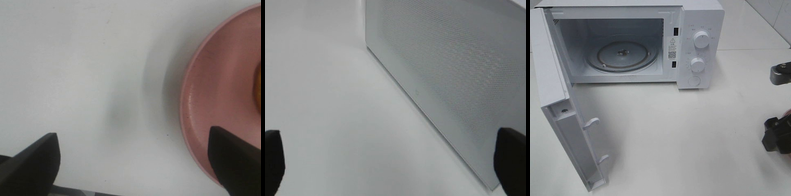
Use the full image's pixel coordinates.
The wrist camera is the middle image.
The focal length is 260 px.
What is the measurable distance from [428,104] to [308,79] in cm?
21.9

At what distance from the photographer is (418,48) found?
364 millimetres

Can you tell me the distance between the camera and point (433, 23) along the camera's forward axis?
314 millimetres

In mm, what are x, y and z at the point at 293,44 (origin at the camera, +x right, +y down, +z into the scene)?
(-204, -107, 521)

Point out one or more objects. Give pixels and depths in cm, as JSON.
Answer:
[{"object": "microwave door", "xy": [461, 70], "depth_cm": 30.6}]

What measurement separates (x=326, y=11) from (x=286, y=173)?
0.38m

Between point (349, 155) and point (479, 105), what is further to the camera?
point (349, 155)

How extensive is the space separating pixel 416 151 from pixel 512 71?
198 millimetres

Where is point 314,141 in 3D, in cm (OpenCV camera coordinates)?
(-12.0, 6.3, 39.3)

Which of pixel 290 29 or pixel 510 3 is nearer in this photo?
pixel 510 3

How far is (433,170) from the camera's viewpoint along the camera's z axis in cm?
37.9

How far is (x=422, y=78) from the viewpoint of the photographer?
38.7 centimetres

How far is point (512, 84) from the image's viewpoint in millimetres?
252

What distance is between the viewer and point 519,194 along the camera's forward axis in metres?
0.11

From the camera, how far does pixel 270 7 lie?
0.59 meters

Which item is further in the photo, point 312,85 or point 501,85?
point 312,85

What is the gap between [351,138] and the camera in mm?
400

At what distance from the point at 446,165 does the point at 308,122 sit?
21.7 cm
